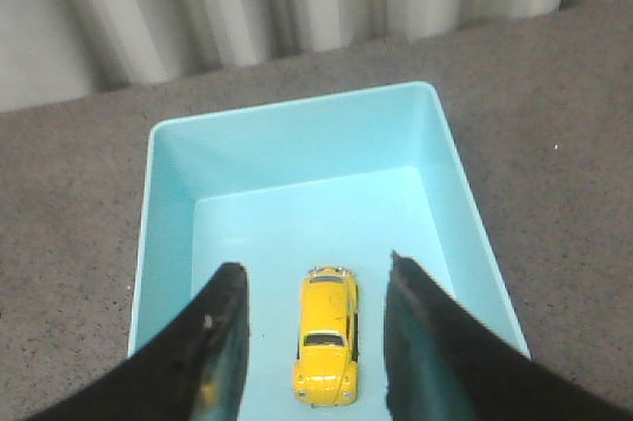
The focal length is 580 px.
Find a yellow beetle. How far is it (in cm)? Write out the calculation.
Pixel: (325, 379)
Edge pixels: (325, 266), (325, 405)
Span in pixels = 405 - 266 = 139 px
Physical span ≈ 10.1 cm
Distance from the camera = focal length * physical span / span in pixels = 580 * 10.1 / 139 = 42.1 cm
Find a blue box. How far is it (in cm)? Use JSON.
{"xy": [282, 188], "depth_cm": 53.3}
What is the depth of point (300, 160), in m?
0.501
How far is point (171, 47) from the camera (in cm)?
61.0
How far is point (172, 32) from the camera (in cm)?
60.0
